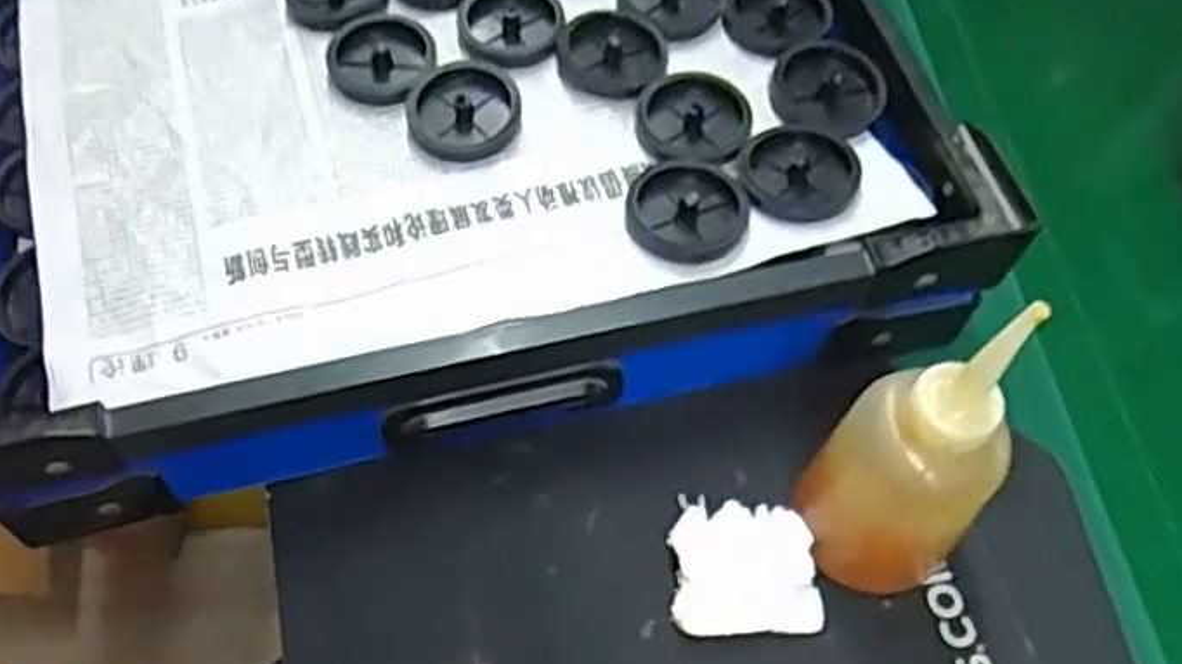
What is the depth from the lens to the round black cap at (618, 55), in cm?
52.6
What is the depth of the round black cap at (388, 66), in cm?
54.0
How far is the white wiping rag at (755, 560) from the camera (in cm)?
44.2
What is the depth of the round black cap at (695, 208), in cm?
47.2
